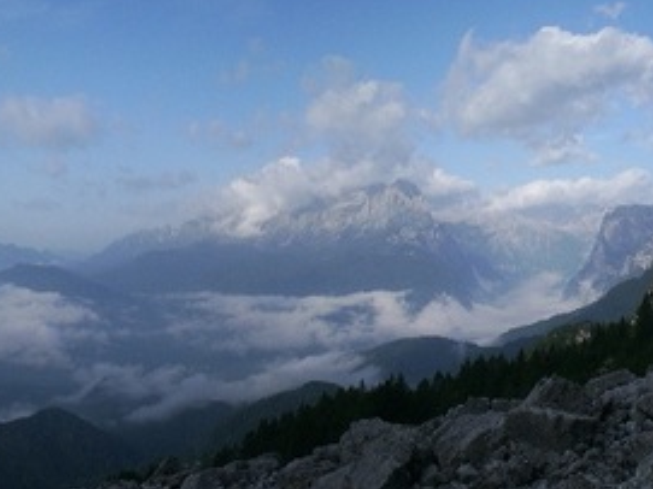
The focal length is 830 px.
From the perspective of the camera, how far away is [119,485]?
46029mm

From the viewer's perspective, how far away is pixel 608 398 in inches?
1704

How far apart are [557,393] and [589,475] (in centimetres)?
1667

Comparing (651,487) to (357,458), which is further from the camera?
(357,458)

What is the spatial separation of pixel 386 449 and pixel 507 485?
836 cm

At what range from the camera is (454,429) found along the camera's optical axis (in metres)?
39.8

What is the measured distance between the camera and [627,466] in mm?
30356

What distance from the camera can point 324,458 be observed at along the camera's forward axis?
47.8 metres

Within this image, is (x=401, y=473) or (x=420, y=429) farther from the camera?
(x=420, y=429)

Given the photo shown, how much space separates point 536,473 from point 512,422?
14.7 ft

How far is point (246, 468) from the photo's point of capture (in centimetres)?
4962

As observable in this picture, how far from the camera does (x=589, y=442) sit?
34.9 metres

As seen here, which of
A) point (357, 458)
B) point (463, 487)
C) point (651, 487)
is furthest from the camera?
point (357, 458)

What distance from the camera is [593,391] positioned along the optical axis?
53.4 m

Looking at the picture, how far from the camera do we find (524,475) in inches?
1247

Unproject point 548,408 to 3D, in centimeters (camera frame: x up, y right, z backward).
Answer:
(-728, 978, -3796)

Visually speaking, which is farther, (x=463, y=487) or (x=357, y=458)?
(x=357, y=458)

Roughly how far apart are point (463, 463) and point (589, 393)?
19077 millimetres

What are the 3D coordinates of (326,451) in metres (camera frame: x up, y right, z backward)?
(-12.54, -0.06, -50.74)

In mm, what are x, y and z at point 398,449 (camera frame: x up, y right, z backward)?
(-9219, 3200, -37970)

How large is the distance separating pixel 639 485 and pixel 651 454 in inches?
111

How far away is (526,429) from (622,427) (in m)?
3.86

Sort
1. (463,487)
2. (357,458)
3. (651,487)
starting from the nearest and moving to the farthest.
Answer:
(651,487), (463,487), (357,458)
